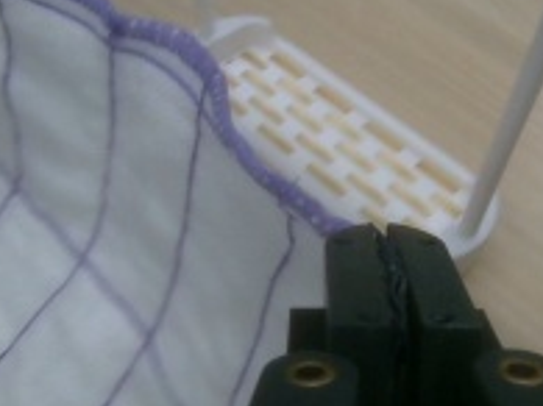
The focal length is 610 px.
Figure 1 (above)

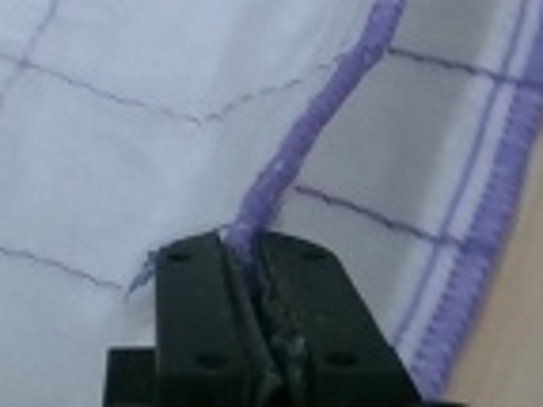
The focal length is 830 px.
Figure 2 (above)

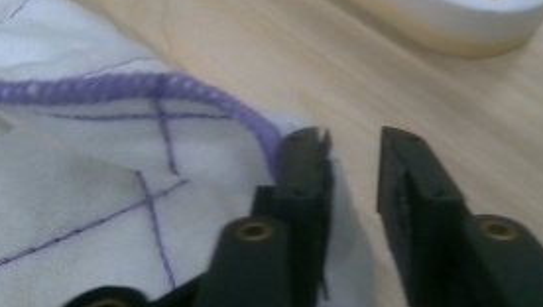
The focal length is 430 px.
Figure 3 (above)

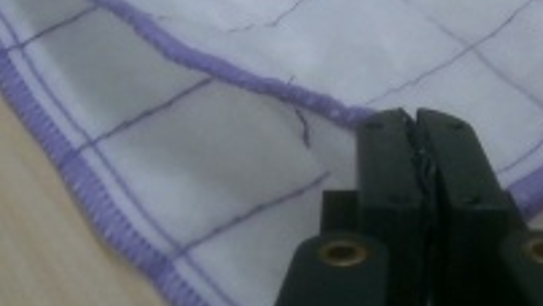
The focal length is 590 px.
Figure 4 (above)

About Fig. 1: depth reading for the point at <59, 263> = 0.246 m
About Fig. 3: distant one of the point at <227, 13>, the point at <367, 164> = The point at <227, 13>
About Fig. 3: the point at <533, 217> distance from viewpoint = 0.126 m
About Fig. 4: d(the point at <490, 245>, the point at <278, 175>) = 0.097 m
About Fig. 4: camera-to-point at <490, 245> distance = 0.072 m
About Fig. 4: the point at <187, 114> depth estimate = 0.177 m
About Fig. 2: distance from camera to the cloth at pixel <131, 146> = 0.181 m
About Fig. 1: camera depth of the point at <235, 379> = 0.204 m
